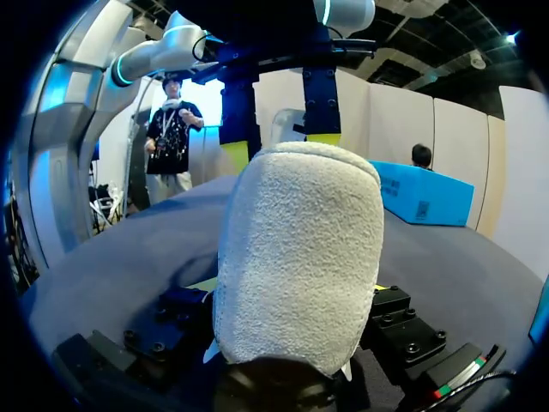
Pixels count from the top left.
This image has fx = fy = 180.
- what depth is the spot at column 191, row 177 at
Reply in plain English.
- Looking through the camera, the spot at column 191, row 177 is about 73 inches away.
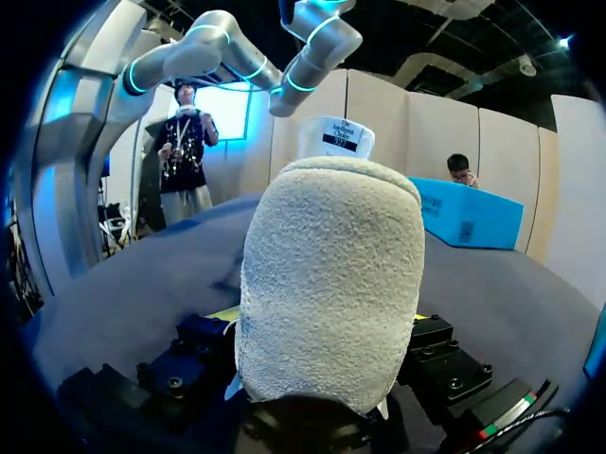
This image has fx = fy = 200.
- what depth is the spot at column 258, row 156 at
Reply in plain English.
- Looking through the camera, the spot at column 258, row 156 is about 74 inches away.
